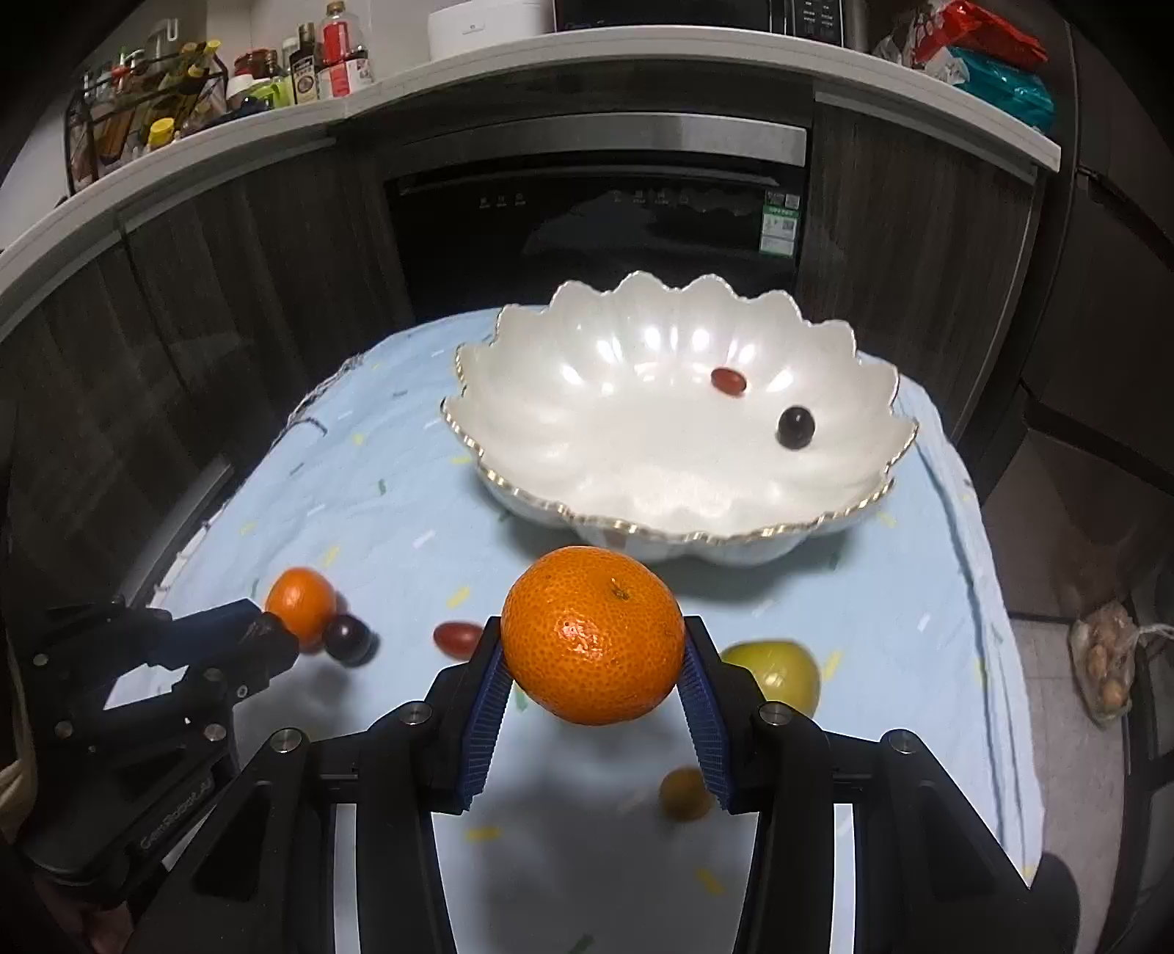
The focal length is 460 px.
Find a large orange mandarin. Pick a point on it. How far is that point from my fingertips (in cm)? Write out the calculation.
Where the fingertips would meet: at (598, 629), depth: about 12.9 cm
Large orange mandarin: at (593, 635), depth: about 9.2 cm
Forward = object depth - fingertip depth = 9.2 - 12.9 = -3.7 cm
Right of the fingertips: about -0.1 cm
Down from the fingertips: about -0.9 cm
Straight-line distance = sqrt(forward^2 + right^2 + down^2) = sqrt((-3.7)^2 + (-0.1)^2 + (-0.9)^2) = 3.8 cm
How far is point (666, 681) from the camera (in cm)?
9.6
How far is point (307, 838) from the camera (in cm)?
4.7
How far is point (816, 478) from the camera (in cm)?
25.6
